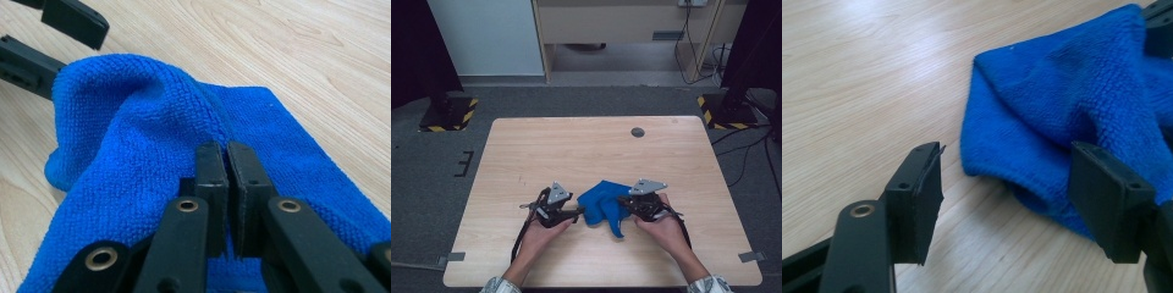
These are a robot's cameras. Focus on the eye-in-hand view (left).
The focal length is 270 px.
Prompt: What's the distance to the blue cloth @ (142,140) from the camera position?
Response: Estimated at 117 mm.

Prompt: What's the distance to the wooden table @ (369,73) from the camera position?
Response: Estimated at 216 mm.

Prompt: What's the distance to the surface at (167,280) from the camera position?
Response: Estimated at 48 mm.

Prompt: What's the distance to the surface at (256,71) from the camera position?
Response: Estimated at 220 mm.

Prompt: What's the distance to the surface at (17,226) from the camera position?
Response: Estimated at 147 mm.

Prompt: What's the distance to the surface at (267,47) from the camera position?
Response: Estimated at 239 mm.

